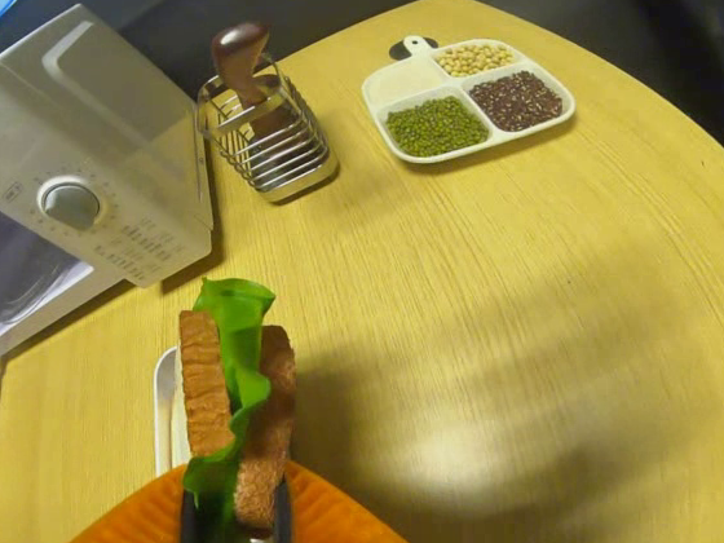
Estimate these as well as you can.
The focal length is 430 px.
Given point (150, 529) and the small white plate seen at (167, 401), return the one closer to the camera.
Point (150, 529) is in front.

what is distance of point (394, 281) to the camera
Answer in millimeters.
Estimated at 262 millimeters.

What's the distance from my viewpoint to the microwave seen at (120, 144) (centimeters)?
24.1 centimeters.

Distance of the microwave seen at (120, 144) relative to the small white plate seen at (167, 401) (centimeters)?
Approximately 21.1 centimeters.

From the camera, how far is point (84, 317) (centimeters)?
Approximately 37.0 centimeters.

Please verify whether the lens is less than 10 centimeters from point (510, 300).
No

